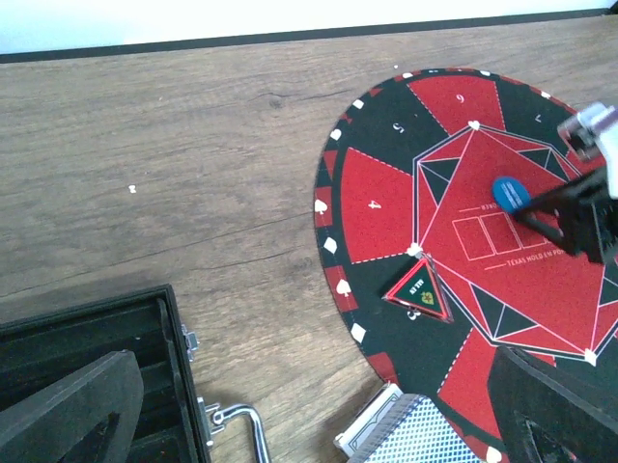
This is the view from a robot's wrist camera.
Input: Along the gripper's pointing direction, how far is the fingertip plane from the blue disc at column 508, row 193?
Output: 33.7 centimeters
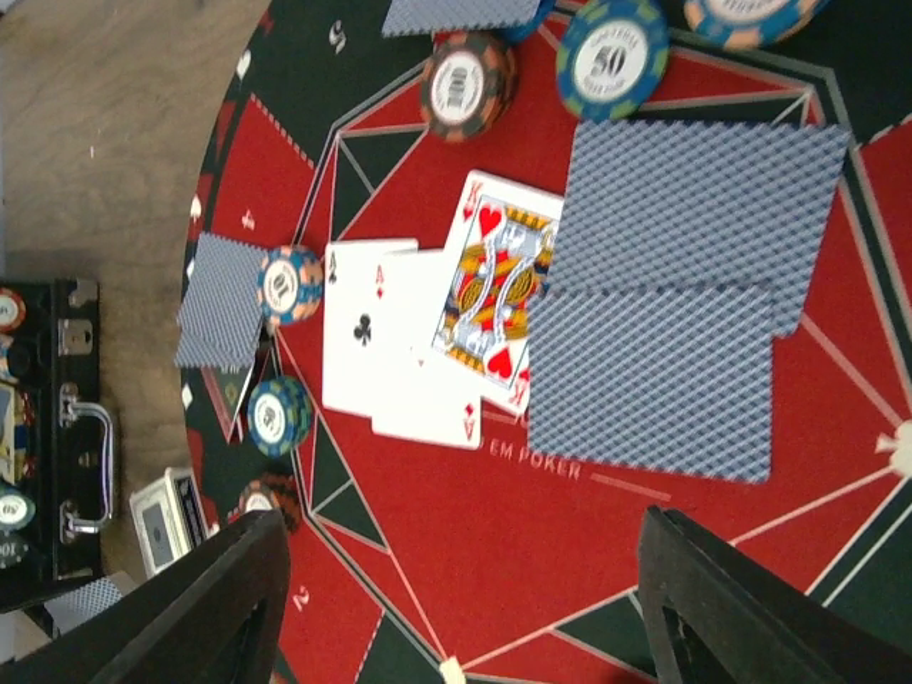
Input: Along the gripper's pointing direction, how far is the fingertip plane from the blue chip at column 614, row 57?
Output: 14.6 centimeters
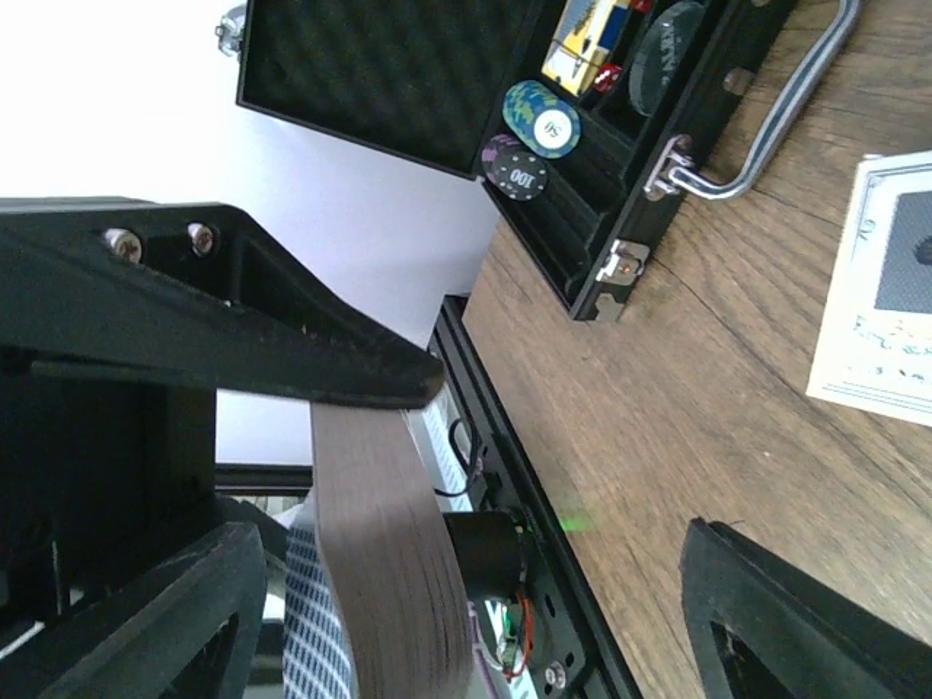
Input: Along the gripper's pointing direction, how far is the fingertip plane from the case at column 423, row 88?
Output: 43.6 centimeters
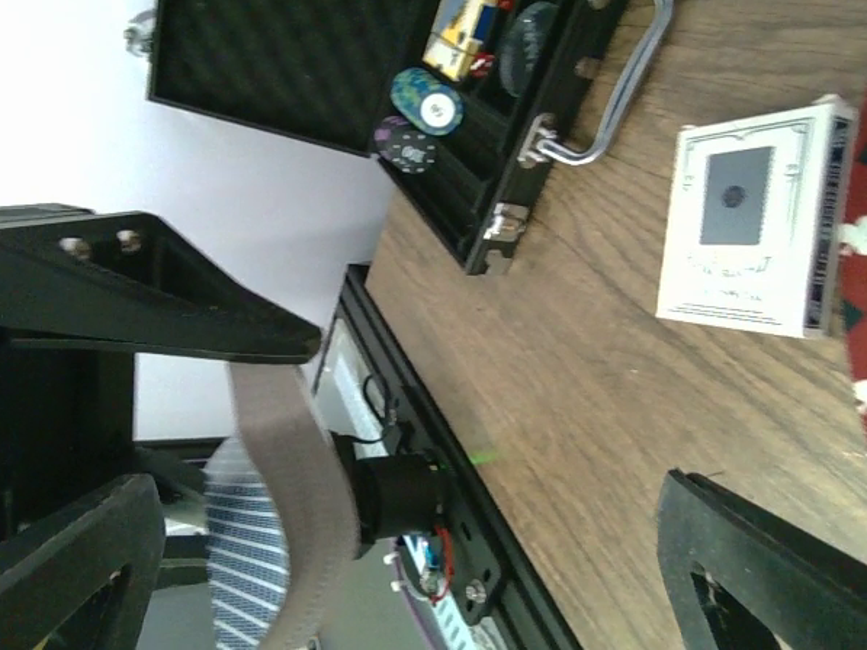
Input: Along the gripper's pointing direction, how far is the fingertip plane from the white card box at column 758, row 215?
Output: 15.2 centimeters
